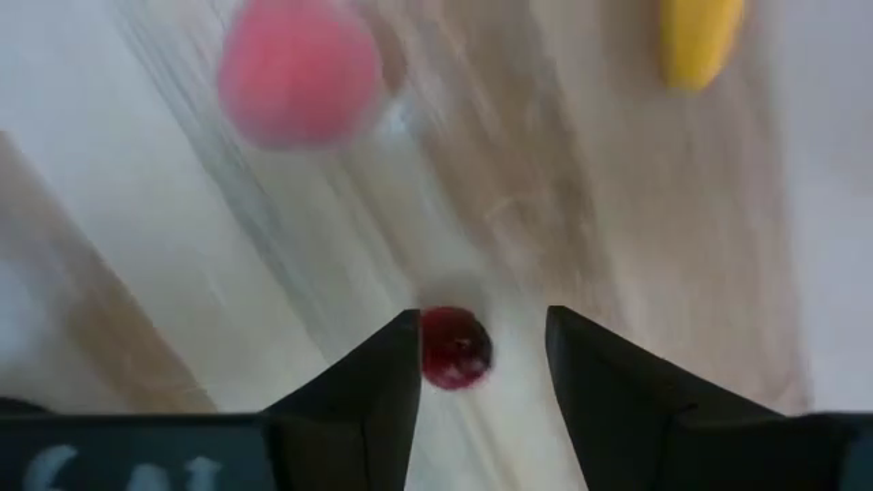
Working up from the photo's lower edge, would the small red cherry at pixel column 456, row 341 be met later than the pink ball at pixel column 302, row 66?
no
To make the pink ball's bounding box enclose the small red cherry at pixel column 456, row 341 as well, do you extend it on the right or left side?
right
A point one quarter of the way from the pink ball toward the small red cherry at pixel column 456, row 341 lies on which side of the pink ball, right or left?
right
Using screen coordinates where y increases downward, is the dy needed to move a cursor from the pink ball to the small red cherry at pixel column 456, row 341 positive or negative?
positive
